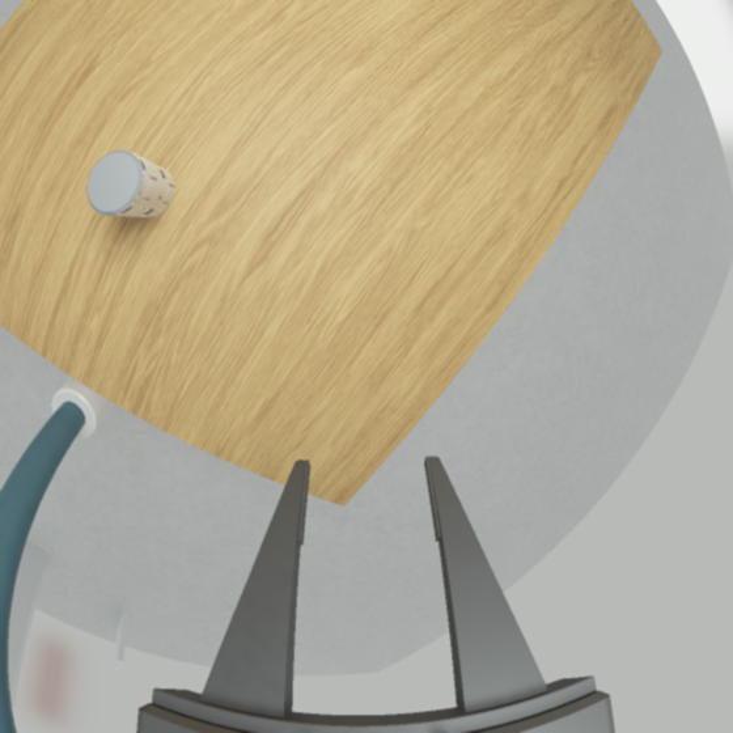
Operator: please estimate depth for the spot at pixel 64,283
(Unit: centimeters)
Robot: 31.5
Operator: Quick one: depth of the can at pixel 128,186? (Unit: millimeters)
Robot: 217
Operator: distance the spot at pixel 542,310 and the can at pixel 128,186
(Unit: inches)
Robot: 73.6
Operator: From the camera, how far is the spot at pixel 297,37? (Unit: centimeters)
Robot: 27.4
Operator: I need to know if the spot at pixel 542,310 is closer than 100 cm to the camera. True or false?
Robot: False
